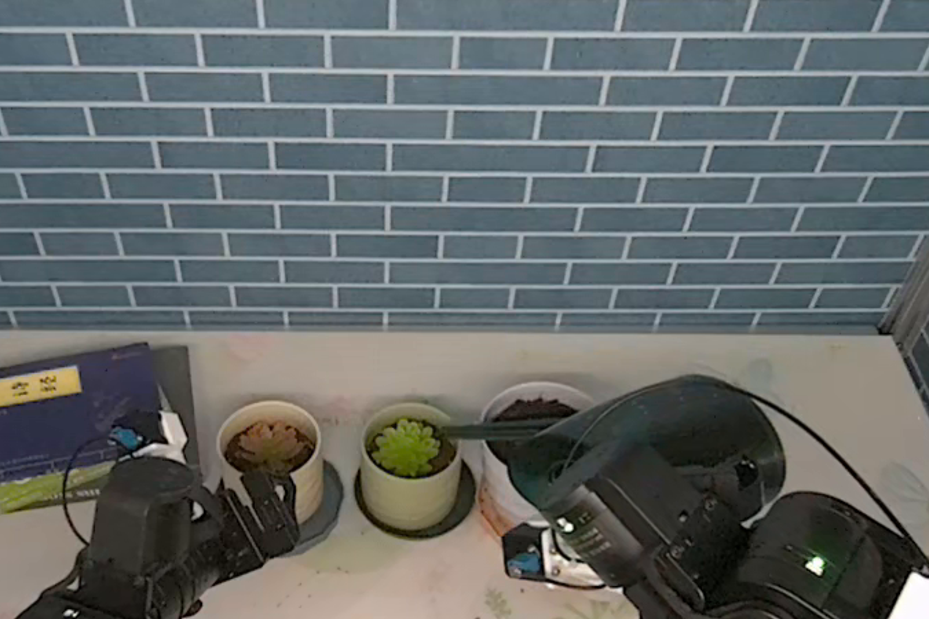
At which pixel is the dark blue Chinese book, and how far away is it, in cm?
(52, 413), 105.3 cm
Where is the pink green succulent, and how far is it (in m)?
(275, 446), 1.013 m
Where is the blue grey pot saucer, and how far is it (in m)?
(317, 528), 1.043 m
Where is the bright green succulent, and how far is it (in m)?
(408, 446), 1.003 m
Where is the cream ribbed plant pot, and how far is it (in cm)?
(308, 483), 100.5 cm
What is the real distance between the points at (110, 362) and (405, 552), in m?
0.371
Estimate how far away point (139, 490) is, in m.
0.650
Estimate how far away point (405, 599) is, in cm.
100.8
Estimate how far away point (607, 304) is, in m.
1.255
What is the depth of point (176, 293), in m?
1.230
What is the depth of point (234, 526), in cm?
76.1
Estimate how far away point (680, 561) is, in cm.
50.3
